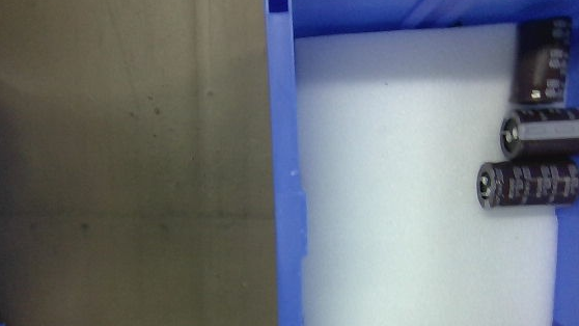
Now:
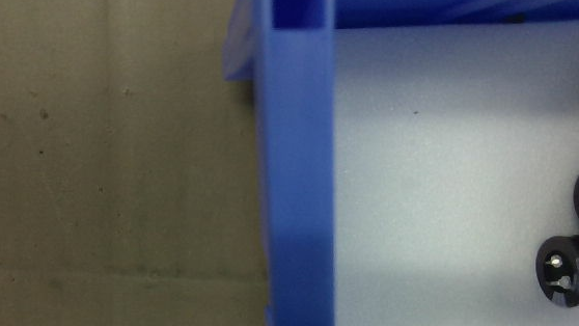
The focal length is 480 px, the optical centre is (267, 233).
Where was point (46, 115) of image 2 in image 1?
[158, 111]
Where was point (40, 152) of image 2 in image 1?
[154, 136]
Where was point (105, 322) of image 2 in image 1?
[196, 254]
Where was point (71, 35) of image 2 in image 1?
[173, 59]
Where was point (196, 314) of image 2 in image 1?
[259, 245]
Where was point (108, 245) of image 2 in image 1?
[198, 197]
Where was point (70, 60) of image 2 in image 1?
[173, 75]
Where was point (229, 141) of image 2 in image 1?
hidden
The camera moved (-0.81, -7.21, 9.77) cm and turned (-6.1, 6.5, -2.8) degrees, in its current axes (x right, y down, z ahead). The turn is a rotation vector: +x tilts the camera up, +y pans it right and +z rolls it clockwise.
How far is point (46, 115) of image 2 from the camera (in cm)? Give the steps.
In image 1: (158, 111)
Lens distortion: small
With the camera's turn undone = (158, 111) rotated by (6.1, -6.5, 2.8) degrees = (102, 43)
Disparity in y = 43 - 115 = -72 px
Pixels from centre = 43 - 233 = -190 px
Depth = (focal length * move down - pixels from centre * move ahead) / disparity = (480 * (-7.21) - (-190) * 9.77) / (-72) = (-3460.8 - (-1856.3)) / (-72) = -1604.5 / (-72) = 22.3 cm
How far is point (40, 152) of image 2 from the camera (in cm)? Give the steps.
In image 1: (154, 136)
Lens distortion: small
With the camera's turn undone = (154, 136) rotated by (6.1, -6.5, 2.8) degrees = (97, 70)
Disparity in y = 70 - 152 = -82 px
Pixels from centre = 70 - 233 = -163 px
Depth = (focal length * move down - pixels from centre * move ahead) / disparity = (480 * (-7.21) - (-163) * 9.77) / (-82) = (-3460.8 - (-1592.51)) / (-82) = -1868.29 / (-82) = 22.8 cm
